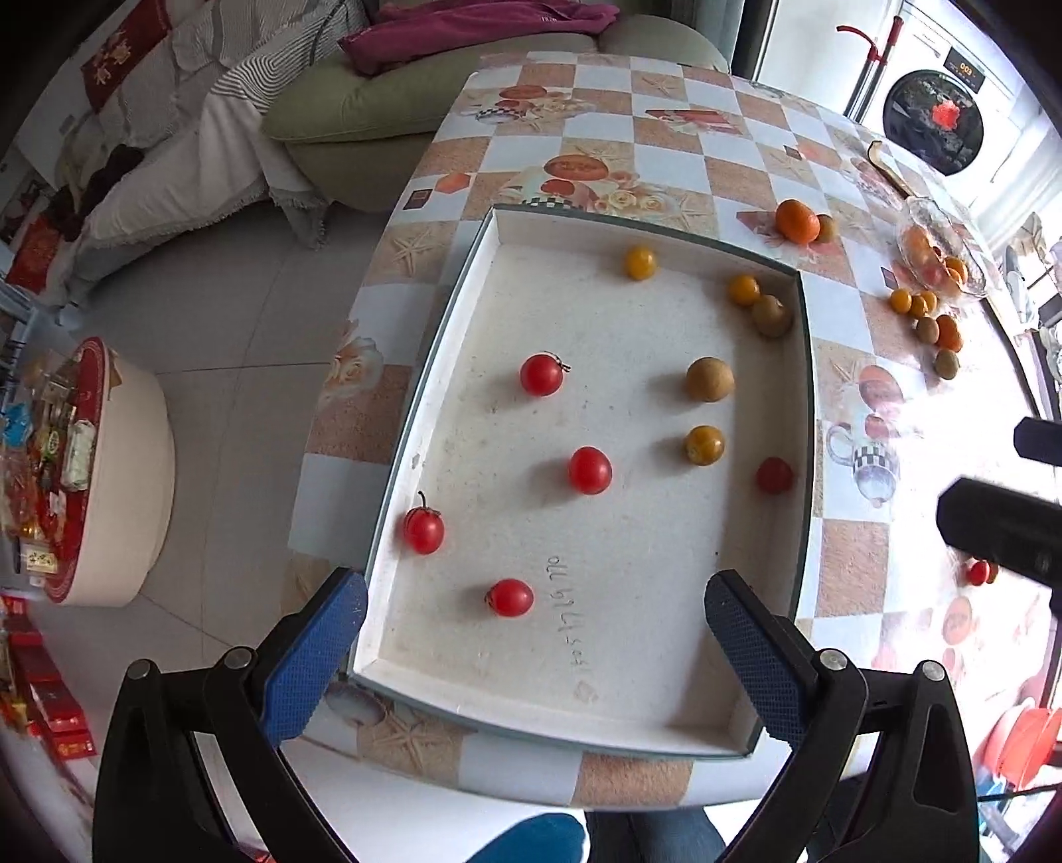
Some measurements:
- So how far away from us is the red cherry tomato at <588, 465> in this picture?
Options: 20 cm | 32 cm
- 20 cm
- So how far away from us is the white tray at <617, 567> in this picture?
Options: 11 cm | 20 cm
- 20 cm
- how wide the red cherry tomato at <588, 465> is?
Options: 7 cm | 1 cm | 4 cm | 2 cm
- 2 cm
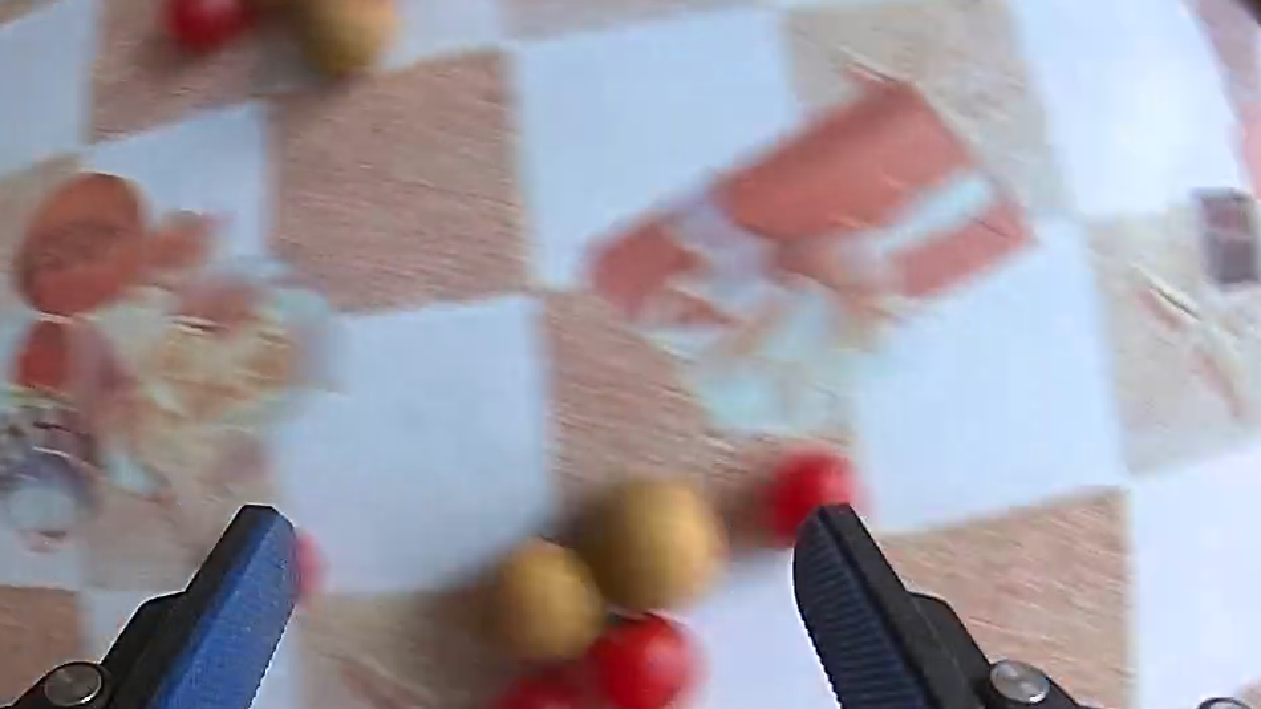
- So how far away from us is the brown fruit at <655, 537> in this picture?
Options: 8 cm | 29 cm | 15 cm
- 15 cm
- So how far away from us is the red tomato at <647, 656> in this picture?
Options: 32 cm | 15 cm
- 15 cm
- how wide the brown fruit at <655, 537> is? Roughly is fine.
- 3 cm.
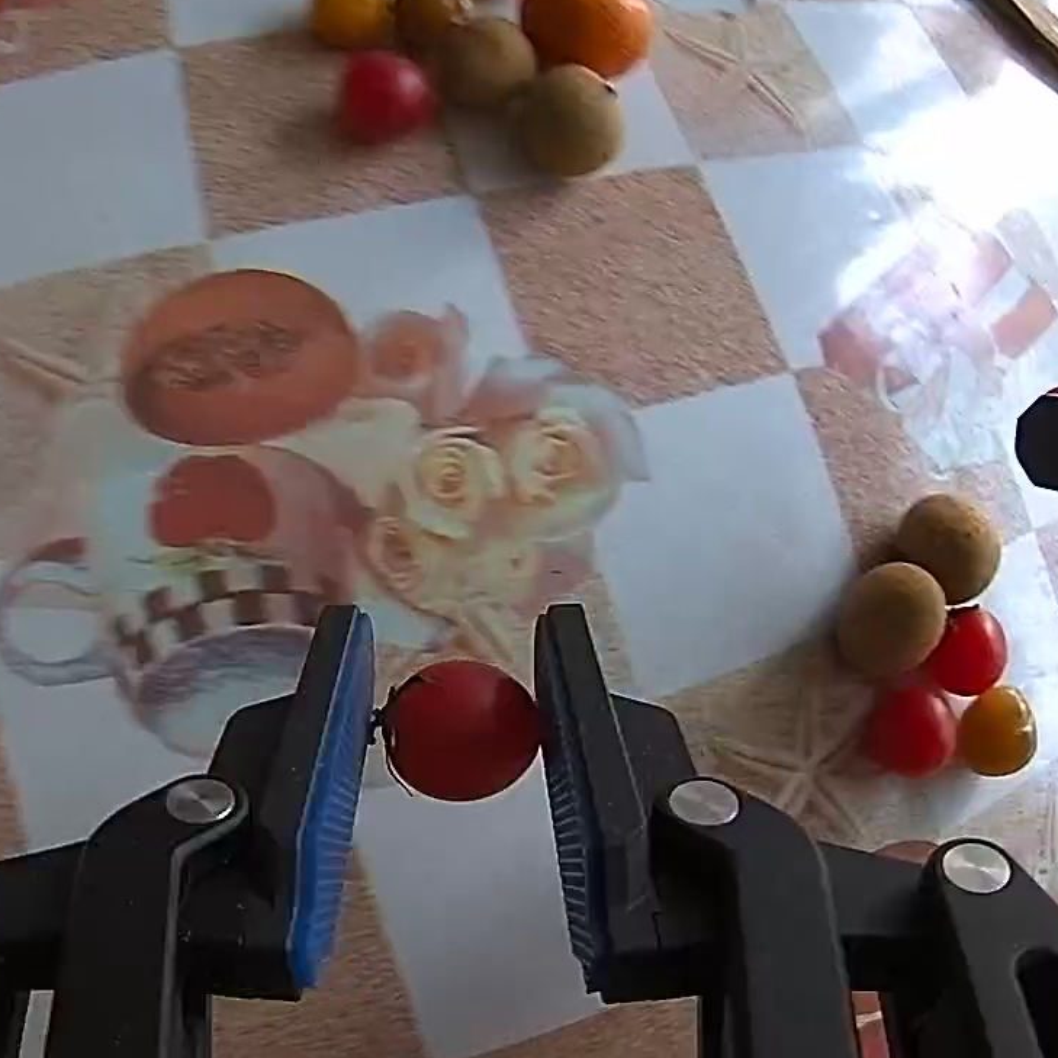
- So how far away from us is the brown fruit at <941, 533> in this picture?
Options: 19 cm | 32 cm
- 19 cm
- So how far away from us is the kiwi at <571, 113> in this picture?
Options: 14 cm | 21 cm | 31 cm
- 21 cm
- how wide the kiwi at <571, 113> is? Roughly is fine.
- 3 cm.
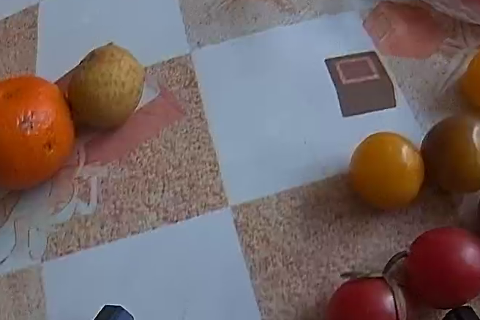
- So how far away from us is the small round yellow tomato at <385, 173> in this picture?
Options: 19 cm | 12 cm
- 12 cm
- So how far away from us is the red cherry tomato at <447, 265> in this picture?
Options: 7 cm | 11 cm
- 11 cm
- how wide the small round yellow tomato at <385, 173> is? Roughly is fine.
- 2 cm.
